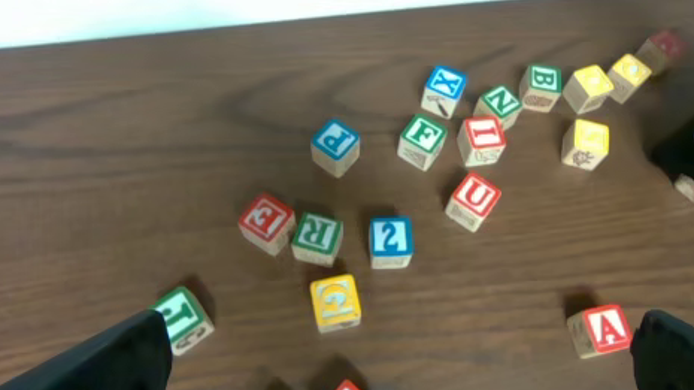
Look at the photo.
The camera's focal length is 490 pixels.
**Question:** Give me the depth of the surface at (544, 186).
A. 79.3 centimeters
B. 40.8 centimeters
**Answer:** B. 40.8 centimeters

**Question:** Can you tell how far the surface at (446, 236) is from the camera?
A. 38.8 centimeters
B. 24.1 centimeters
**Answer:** A. 38.8 centimeters

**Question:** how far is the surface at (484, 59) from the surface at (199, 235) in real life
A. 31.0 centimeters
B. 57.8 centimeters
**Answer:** A. 31.0 centimeters

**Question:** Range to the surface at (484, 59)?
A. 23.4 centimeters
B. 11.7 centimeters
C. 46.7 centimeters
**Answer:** C. 46.7 centimeters

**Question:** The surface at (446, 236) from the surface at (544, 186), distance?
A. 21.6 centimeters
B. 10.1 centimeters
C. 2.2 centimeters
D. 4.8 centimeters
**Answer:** B. 10.1 centimeters

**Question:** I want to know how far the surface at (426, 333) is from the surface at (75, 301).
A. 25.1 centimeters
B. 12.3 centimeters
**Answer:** A. 25.1 centimeters

